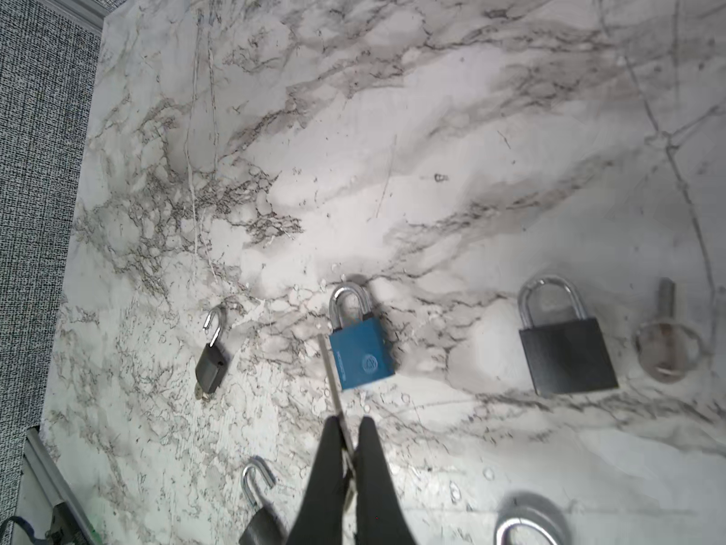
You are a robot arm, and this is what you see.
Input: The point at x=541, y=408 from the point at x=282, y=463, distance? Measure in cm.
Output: 18.6
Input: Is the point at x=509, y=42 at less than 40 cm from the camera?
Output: Yep
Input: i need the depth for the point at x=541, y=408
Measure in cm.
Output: 15.2
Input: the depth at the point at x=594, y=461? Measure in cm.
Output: 14.1
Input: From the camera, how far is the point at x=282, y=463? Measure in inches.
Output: 9.3
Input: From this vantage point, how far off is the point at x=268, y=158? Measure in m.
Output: 0.266
